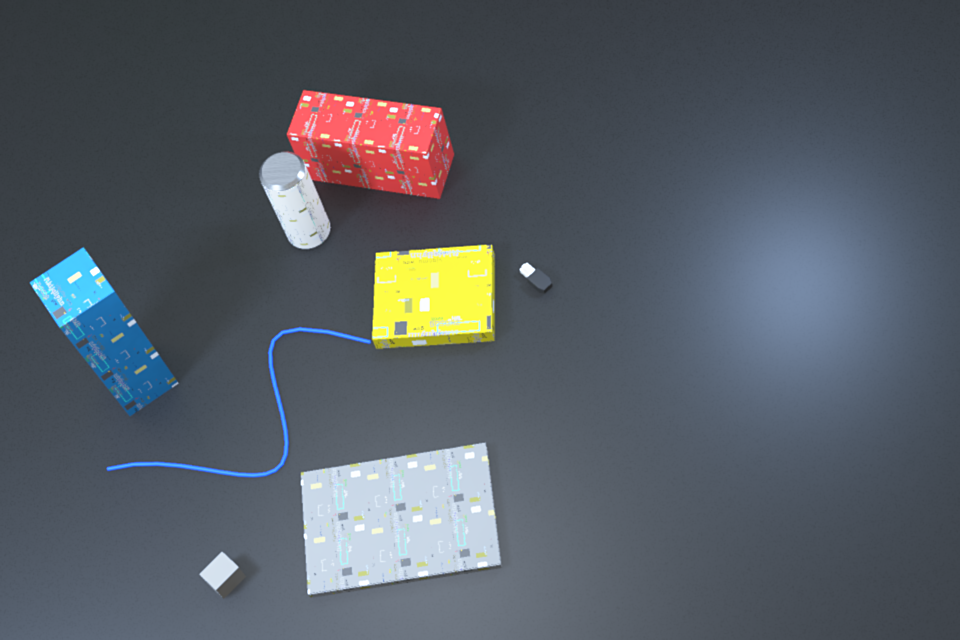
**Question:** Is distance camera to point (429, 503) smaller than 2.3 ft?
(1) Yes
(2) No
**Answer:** 2

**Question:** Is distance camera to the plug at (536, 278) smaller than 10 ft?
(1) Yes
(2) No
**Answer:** 1

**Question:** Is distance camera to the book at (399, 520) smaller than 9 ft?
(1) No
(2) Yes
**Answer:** 2

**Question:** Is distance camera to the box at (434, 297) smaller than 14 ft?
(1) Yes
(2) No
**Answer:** 1

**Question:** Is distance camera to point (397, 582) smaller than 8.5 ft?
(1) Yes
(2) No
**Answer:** 1

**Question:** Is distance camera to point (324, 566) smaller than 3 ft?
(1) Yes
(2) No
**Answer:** 2

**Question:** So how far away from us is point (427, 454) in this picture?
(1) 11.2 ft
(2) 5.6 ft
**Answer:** 2

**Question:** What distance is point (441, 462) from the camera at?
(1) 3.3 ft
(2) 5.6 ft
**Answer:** 2

